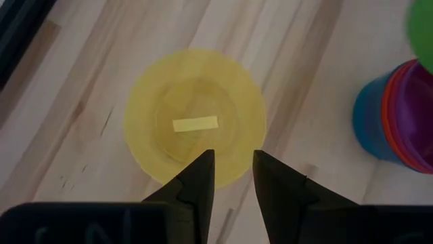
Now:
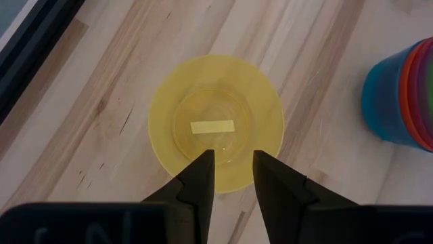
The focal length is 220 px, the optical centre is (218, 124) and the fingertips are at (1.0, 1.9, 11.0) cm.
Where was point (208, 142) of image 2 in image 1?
[192, 140]
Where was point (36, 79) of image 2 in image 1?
[10, 83]
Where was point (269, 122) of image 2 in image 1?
[252, 117]
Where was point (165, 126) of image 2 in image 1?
[145, 125]
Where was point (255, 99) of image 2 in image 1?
[238, 94]
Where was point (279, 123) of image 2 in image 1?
[263, 119]
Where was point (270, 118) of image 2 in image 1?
[253, 114]
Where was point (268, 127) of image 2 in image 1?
[251, 123]
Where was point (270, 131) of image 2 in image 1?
[254, 127]
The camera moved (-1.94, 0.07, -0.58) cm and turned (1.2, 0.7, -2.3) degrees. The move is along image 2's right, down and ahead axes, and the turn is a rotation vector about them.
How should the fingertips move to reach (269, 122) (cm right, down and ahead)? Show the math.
Same point in image 1: (252, 117)
Lens distortion: small
Without the rotation = (252, 117) rotated by (-1.2, -0.7, 2.3) degrees = (249, 123)
Shift in x = 249 − 269 = -20 px
Pixels from centre = 249 − 218 = 31 px
Depth = (focal length × move right − pixels from centre × move ahead) / shift = (220 × (-1.94) − 31 × (-0.58)) / (-20) = (-426.8 − (-17.98)) / (-20) = -408.82 / (-20) = 20.4 cm
Right of the camera = (x − centre x) × depth / focal length = (269 − 218) × 20.4 / 220 = 4.7 cm
Down from the camera = (y − centre y) × depth / focal length = (122 − 124) × 20.4 / 220 = -0.2 cm
From the fingertips = (right, down, depth) − fingertips = (4.7, -0.2, 20.4) − (1.0, 1.9, 11.0) = (3.7, -2.1, 9.4) cm
Between the fingers? no
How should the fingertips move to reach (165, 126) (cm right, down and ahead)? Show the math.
Same point in image 1: (145, 125)
Lens distortion: small
Without the rotation = (145, 125) rotated by (-1.2, -0.7, 2.3) degrees = (142, 127)
Shift in x = 142 − 165 = -23 px
Pixels from centre = 142 − 218 = -76 px
Depth = (focal length × move right − pixels from centre × move ahead) / shift = (220 × (-1.94) − (-76) × (-0.58)) / (-23) = (-426.8 − 44.08) / (-23) = -470.88 / (-23) = 20.5 cm
Right of the camera = (x − centre x) × depth / focal length = (165 − 218) × 20.5 / 220 = -4.9 cm
Down from the camera = (y − centre y) × depth / focal length = (126 − 124) × 20.5 / 220 = 0.2 cm
From the fingertips = (right, down, depth) − fingertips = (-4.9, 0.2, 20.5) − (1.0, 1.9, 11.0) = (-5.9, -1.7, 9.5) cm
Between the fingers? no
